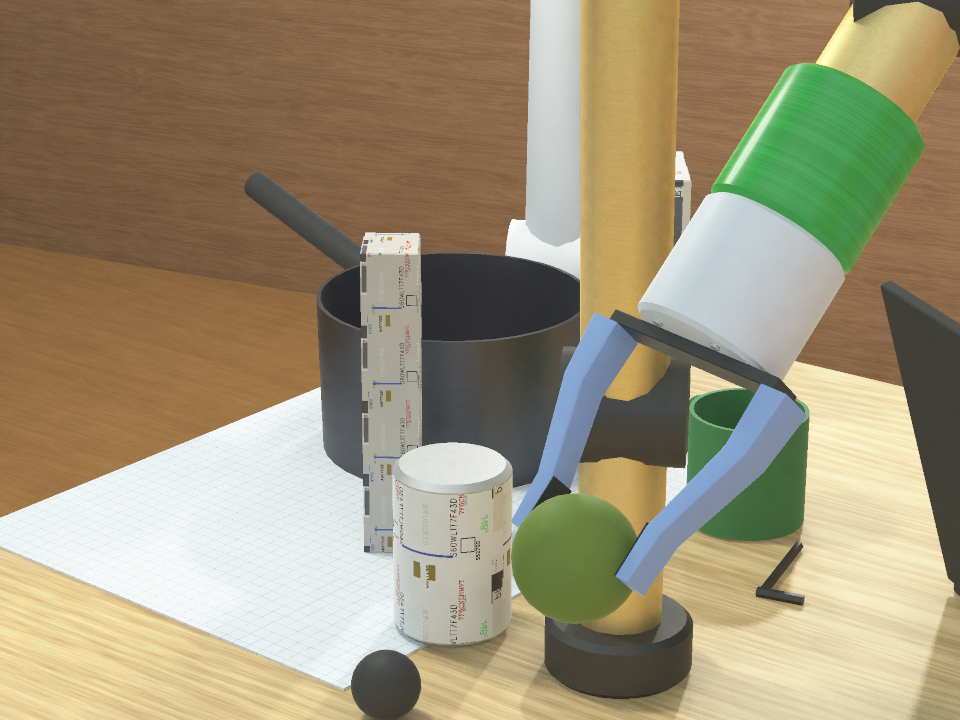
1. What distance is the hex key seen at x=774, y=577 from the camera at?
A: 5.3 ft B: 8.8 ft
A
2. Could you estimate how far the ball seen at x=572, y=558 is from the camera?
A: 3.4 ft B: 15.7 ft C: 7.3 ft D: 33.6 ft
A
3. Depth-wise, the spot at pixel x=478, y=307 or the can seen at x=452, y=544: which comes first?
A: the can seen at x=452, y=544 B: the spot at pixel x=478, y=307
A
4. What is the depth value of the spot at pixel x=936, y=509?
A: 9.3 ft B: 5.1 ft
B
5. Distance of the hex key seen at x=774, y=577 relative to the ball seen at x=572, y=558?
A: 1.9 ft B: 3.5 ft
A
